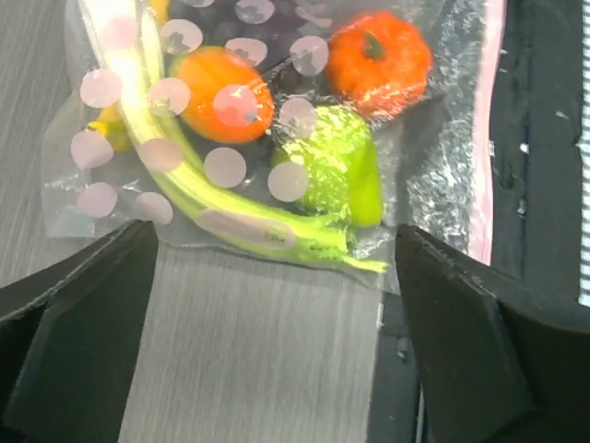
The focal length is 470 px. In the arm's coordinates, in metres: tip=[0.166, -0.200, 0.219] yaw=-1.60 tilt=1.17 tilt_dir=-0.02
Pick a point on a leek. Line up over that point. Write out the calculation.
Leek: pixel (158, 143)
Where the gripper would land: (282, 281)
Offset right in the picture ≈ -0.076 m
Offset up in the picture ≈ 0.078 m
Picture right, in the arm's axes = (cos(yaw), sin(yaw)) = (cos(-1.60), sin(-1.60)) = (-0.029, -1.000)
Picture up, in the arm's axes = (-sin(yaw), cos(yaw)) = (1.000, -0.029)
Move = offset right × picture right + offset up × picture up = -0.076 × (-0.029, -1.000) + 0.078 × (1.000, -0.029) = (0.080, 0.074) m
New position = tip + move = (0.166, -0.200) + (0.080, 0.074) = (0.246, -0.126) m
Length of the move = √(0.080² + 0.074²) = 0.109 m
Lined up already (within 0.02 m)? 0.109 ≥ 0.02, so no
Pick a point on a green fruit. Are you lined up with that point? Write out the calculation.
Green fruit: pixel (337, 161)
Where the gripper would land: (282, 281)
Offset right in the picture ≈ 0.035 m
Offset up in the picture ≈ 0.071 m
Picture right, in the arm's axes = (cos(yaw), sin(yaw)) = (cos(-1.60), sin(-1.60)) = (-0.029, -1.000)
Picture up, in the arm's axes = (-sin(yaw), cos(yaw)) = (1.000, -0.029)
Move = offset right × picture right + offset up × picture up = 0.035 × (-0.029, -1.000) + 0.071 × (1.000, -0.029) = (0.070, -0.037) m
New position = tip + move = (0.166, -0.200) + (0.070, -0.037) = (0.236, -0.237) m
Length of the move = √(0.070² + (-0.037)²) = 0.079 m
Lined up (within 0.02 m)? 0.079 ≥ 0.02, so no
